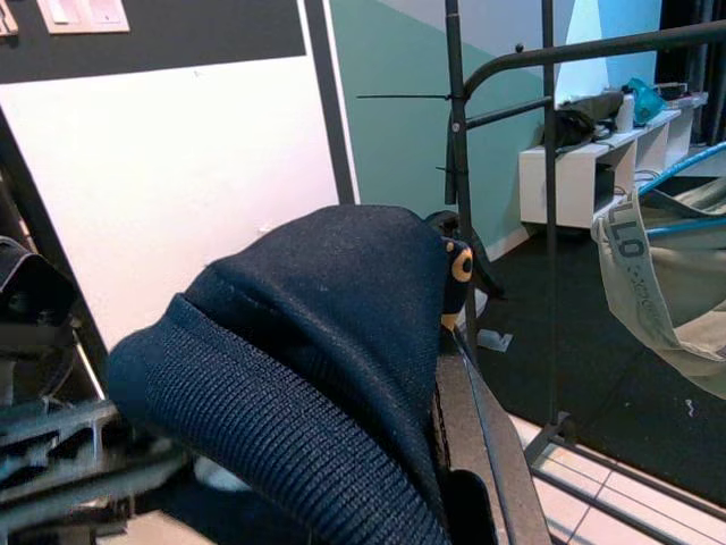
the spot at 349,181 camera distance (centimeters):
126.9
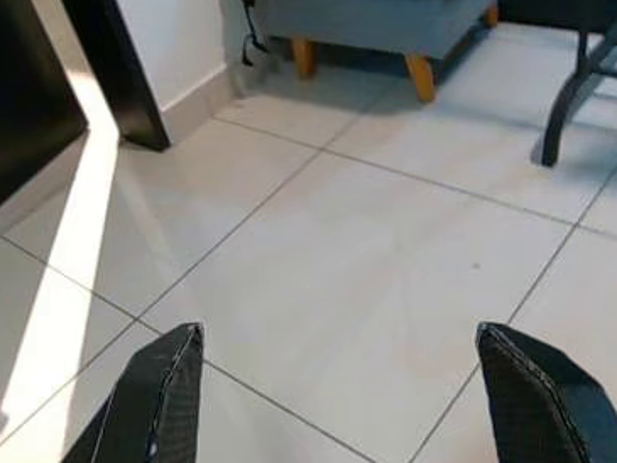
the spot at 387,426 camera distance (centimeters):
91.3
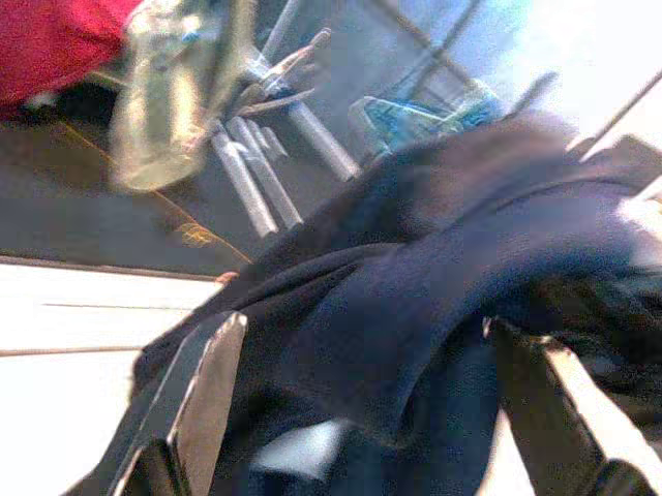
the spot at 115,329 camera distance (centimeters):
92.1
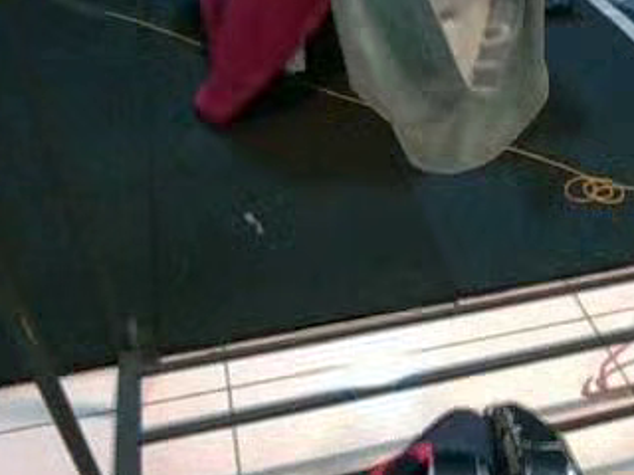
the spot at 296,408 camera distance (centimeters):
101.3
